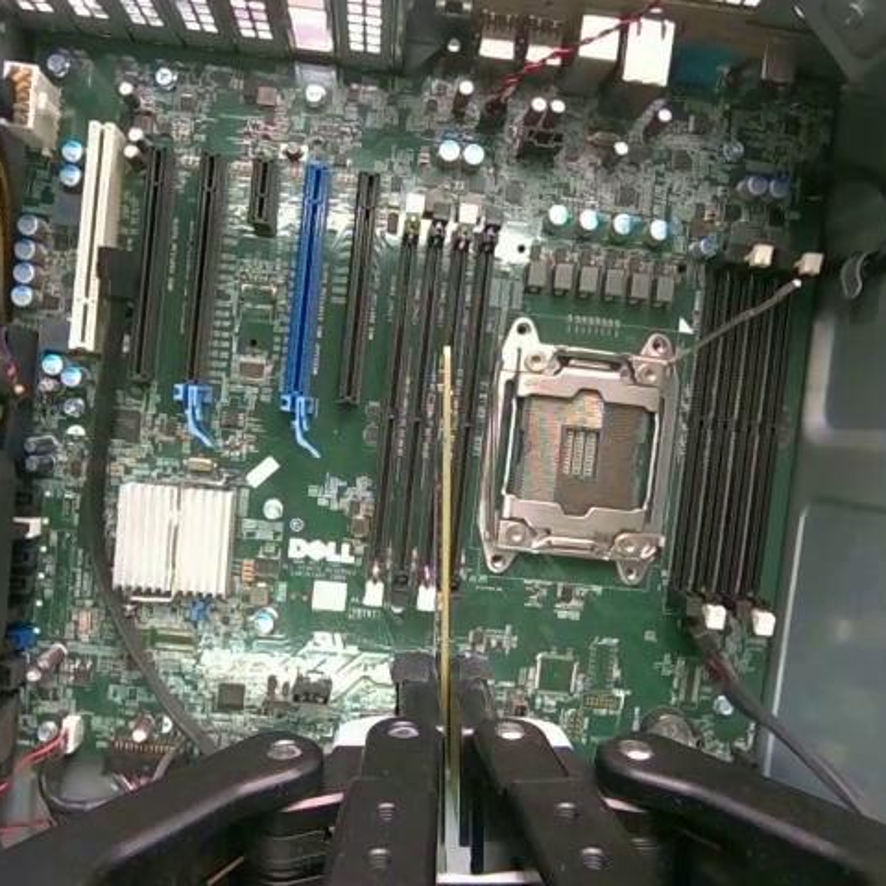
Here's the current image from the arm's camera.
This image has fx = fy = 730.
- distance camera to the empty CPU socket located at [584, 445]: 29.6 centimeters
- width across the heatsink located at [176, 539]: 4.5 centimeters
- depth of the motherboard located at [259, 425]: 29.3 centimeters
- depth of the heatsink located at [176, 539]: 28.8 centimeters
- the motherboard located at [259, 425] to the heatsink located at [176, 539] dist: 5.6 centimeters
